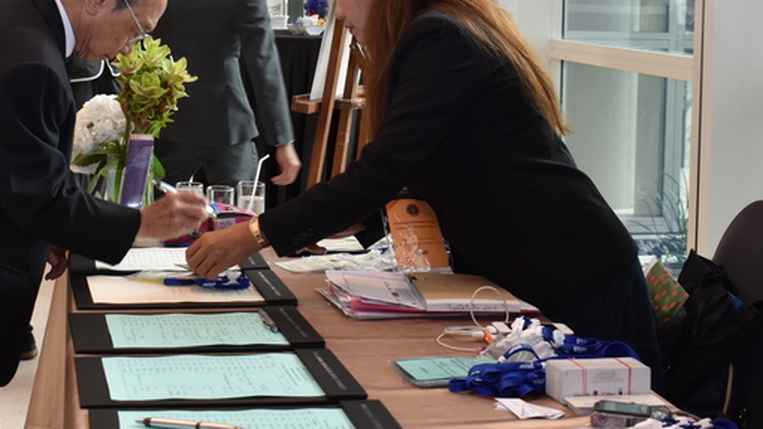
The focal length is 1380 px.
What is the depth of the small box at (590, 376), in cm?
193.6
